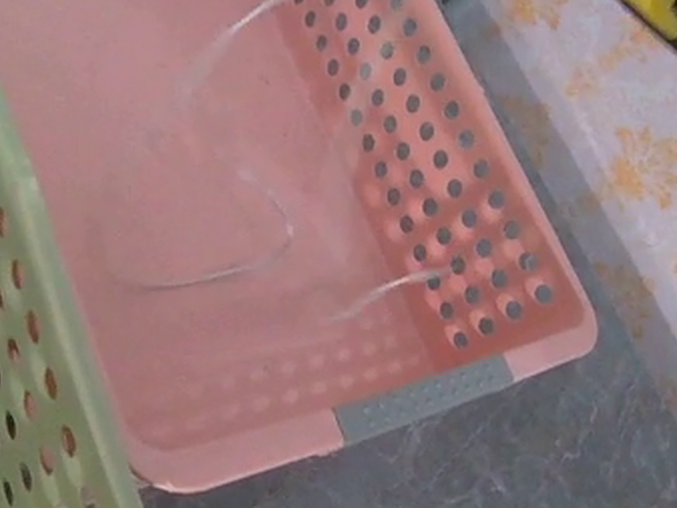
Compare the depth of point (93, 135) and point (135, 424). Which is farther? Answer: point (93, 135)
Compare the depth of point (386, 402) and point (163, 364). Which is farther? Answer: point (163, 364)
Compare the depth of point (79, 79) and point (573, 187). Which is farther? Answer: point (573, 187)
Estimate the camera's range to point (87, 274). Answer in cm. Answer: 28.2 cm
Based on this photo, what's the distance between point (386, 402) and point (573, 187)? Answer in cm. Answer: 38.1 cm
